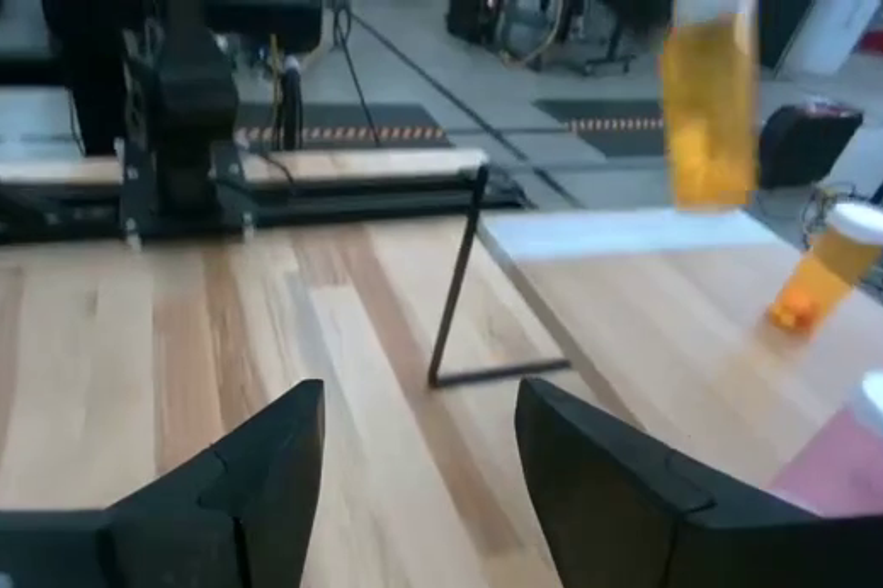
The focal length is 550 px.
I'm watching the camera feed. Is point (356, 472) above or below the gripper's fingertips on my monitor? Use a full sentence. In the camera image, point (356, 472) is below the gripper's fingertips.
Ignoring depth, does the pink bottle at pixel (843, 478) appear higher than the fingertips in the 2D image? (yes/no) No.
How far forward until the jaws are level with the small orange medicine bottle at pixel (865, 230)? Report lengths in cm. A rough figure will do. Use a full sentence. In the pointing direction, the distance still to close between the jaws and the small orange medicine bottle at pixel (865, 230) is 14 cm.
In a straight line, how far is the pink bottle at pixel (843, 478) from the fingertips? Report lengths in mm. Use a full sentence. The Euclidean distance from the gripper fingertips to the pink bottle at pixel (843, 478) is 138 mm.
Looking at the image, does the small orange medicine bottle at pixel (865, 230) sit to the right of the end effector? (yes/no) yes
